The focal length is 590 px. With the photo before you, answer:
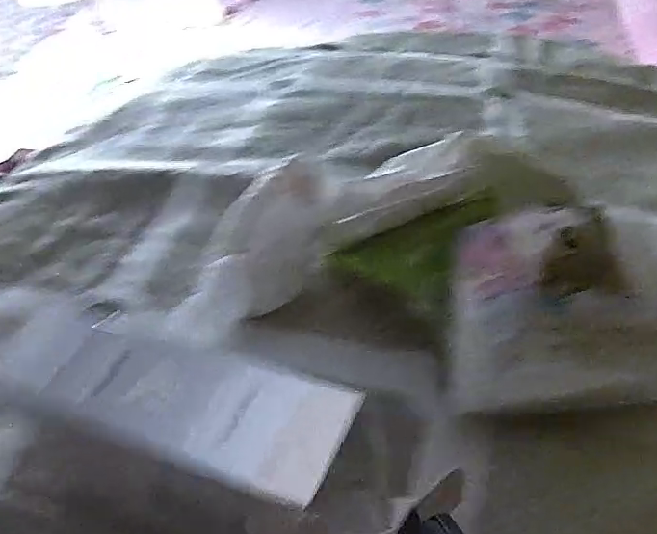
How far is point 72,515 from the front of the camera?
0.460ft

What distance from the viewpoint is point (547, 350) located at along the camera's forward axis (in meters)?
0.139

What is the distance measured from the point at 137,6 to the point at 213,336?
114.1 cm

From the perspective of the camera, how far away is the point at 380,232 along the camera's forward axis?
0.547 feet

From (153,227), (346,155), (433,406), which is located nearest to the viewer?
(433,406)

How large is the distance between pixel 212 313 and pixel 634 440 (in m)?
0.135

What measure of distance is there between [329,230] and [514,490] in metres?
0.089

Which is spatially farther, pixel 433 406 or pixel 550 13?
pixel 550 13

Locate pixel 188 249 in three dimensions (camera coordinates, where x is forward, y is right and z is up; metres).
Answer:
(0.226, -0.054, 0.007)

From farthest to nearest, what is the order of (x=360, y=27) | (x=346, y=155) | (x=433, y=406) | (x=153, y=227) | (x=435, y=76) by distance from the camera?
(x=360, y=27) → (x=435, y=76) → (x=346, y=155) → (x=153, y=227) → (x=433, y=406)

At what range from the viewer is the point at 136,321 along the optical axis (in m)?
0.198

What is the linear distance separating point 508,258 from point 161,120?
0.236 m

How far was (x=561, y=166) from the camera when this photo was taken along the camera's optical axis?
0.253m

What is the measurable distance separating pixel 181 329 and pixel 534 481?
12.1 centimetres

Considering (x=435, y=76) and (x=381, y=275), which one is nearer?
(x=381, y=275)

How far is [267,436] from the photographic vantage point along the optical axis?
124 millimetres

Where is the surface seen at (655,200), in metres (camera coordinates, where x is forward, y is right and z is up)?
(0.231, 0.144, 0.034)

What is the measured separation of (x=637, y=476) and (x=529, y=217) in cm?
7.4

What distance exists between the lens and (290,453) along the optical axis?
0.395 ft

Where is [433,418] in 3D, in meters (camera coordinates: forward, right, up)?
(0.158, 0.030, -0.040)

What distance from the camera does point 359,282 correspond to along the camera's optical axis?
202 millimetres

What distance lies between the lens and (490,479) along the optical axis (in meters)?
0.143
